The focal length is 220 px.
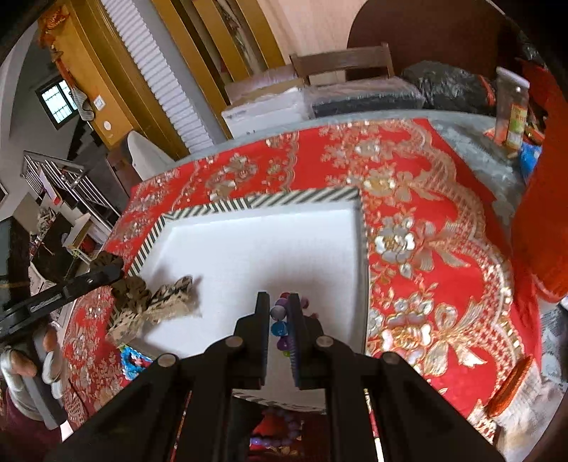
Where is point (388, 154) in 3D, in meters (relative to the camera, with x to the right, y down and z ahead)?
(0.189, -0.147, 0.304)

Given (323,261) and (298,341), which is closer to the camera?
(298,341)

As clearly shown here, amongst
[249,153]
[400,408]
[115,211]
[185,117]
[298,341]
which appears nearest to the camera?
[400,408]

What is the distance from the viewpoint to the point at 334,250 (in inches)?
9.15

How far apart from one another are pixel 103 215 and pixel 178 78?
188.0cm

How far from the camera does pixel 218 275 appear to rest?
0.266 m

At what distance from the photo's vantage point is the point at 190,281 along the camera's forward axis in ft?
0.874

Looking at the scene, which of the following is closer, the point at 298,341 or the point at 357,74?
the point at 298,341

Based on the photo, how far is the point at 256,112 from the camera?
21.62 inches

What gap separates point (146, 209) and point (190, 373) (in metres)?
0.545

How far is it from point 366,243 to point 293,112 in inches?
19.83

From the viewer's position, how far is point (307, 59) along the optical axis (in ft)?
1.915

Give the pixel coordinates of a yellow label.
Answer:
(517,121)

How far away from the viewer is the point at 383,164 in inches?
11.60

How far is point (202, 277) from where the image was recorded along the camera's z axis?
0.899 feet

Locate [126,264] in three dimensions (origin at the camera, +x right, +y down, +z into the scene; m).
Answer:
(-0.309, 0.043, 0.377)

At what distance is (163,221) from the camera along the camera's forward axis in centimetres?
35.3

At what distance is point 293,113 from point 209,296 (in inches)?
20.88
